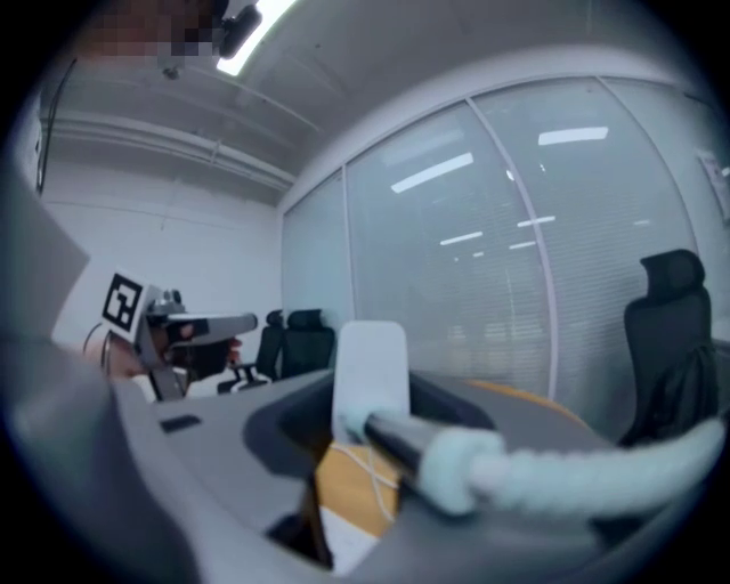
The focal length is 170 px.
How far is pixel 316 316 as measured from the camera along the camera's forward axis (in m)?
1.242

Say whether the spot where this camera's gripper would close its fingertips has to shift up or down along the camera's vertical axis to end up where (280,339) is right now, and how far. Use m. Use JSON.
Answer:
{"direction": "down", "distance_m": 0.425}

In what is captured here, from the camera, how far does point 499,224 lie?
636 mm

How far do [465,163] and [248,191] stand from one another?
2371mm

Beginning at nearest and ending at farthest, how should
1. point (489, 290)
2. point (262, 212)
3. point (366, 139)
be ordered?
point (489, 290) < point (366, 139) < point (262, 212)

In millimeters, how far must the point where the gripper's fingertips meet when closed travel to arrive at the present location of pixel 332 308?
1198

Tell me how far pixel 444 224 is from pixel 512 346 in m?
0.650

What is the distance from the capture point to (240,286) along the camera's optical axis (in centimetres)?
160.1

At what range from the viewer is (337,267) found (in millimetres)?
1256

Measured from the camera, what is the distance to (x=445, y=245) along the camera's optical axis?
2.596ft

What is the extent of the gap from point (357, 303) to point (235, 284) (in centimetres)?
144.1

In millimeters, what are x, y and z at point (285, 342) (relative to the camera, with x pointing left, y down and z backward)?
(693, 461, -1297)

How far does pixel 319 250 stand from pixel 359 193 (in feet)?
1.842

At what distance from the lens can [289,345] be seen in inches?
50.32

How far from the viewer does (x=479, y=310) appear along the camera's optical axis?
0.684 metres

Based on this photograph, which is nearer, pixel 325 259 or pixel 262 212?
pixel 325 259

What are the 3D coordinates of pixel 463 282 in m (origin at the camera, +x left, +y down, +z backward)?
(-0.434, -0.022, -0.734)

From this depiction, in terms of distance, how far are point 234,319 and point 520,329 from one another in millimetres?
896

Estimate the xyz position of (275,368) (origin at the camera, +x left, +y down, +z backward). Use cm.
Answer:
(86.0, 75.0, -136.5)

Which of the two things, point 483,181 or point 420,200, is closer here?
point 483,181

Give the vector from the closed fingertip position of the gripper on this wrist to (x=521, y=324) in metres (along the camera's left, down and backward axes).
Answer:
(-0.643, 0.104, -0.463)

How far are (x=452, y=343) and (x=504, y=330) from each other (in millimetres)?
246

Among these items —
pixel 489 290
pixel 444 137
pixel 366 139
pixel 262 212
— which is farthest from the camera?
pixel 262 212

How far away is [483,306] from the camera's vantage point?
0.677 meters

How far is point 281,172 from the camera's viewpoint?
5.302 feet

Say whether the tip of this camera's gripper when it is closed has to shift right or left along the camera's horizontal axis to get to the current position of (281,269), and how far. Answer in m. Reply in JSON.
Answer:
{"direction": "left", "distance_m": 1.000}

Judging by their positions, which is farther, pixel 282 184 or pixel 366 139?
pixel 282 184
